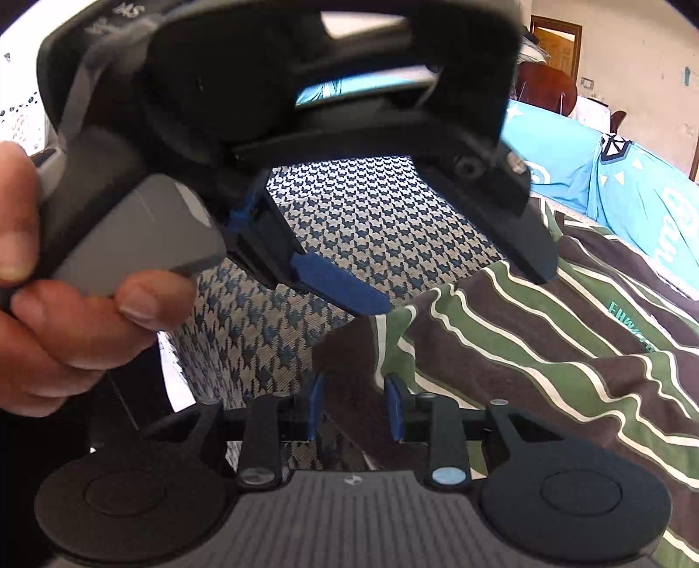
the point at column 444, row 301 range from camera (cm):
25.3
the point at column 364, row 275 or the point at column 138, row 109 in front:
point at column 138, row 109
the point at column 460, row 487 vs the point at column 153, row 301 nearer:
point at column 460, row 487
d(the point at column 472, row 501, the point at column 153, row 301) (cm):
9.0
